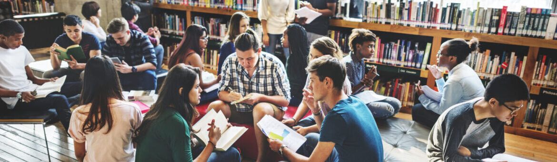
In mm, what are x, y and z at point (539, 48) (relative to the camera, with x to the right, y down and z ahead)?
(2591, -324, 3943)

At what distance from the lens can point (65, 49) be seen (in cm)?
384

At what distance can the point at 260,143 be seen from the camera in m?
2.86

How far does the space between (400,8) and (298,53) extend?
1347mm

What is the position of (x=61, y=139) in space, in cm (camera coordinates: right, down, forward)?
(-197, 53, 361)

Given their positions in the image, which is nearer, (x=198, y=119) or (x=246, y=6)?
(x=198, y=119)

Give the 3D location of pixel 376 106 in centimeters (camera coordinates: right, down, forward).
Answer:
(81, 21, 327)

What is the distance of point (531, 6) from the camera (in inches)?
159

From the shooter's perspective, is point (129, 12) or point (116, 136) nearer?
point (116, 136)

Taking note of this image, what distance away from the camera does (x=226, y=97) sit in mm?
3104

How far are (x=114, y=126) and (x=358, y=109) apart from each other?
1.23 m

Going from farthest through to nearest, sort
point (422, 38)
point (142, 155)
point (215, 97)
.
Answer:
point (422, 38)
point (215, 97)
point (142, 155)

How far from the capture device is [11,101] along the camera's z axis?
3.15 m

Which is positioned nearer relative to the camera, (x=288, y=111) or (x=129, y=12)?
(x=288, y=111)

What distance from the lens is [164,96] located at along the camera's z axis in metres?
1.96

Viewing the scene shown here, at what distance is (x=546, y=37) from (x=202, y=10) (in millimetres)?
4070

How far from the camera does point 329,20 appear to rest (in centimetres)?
456

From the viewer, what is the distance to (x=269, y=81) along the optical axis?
10.1 ft

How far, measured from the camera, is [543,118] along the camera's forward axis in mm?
3887

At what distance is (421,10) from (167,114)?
311 cm

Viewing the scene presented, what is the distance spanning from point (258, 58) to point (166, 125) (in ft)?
4.26

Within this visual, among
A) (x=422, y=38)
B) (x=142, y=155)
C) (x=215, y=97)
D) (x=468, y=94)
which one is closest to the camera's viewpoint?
(x=142, y=155)

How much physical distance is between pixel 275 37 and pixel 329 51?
6.07 feet
